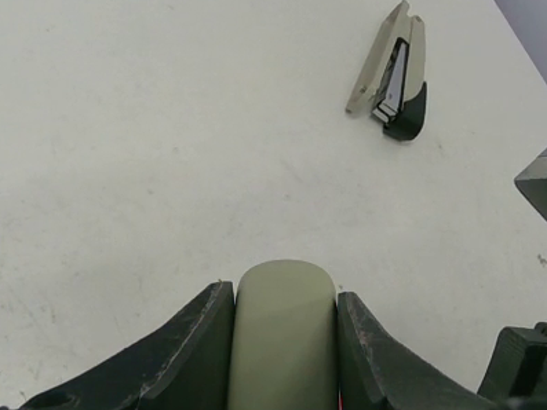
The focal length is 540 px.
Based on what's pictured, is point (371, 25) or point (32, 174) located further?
point (371, 25)

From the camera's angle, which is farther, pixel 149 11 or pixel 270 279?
pixel 149 11

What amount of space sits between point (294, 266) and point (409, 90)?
0.367 meters

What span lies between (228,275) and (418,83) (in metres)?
0.257

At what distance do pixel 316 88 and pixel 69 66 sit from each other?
0.193 metres

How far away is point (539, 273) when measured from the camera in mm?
471

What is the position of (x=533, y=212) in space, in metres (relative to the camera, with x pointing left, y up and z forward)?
(-0.251, -0.007, 0.509)

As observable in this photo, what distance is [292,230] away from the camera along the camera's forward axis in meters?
0.382

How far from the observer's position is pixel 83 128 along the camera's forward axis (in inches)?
13.87

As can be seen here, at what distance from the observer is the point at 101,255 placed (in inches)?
12.48

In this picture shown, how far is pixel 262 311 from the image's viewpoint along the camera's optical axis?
13.2cm

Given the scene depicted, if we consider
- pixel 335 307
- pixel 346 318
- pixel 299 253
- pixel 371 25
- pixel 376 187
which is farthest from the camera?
pixel 371 25

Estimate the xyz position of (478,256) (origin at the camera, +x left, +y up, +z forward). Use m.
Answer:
(-0.174, -0.044, 0.448)

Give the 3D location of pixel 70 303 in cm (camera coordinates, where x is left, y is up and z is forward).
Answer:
(11.0, -5.4, 29.8)

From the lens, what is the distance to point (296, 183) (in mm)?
403

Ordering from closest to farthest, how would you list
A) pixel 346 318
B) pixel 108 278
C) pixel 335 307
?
pixel 346 318
pixel 335 307
pixel 108 278

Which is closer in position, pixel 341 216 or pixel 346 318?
pixel 346 318

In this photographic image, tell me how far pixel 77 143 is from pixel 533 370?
29.2cm

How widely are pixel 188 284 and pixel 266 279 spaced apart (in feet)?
0.666

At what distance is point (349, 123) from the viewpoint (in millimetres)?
458

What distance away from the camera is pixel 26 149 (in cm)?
33.0

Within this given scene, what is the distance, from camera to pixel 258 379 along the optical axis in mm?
124

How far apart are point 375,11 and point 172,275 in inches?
14.31
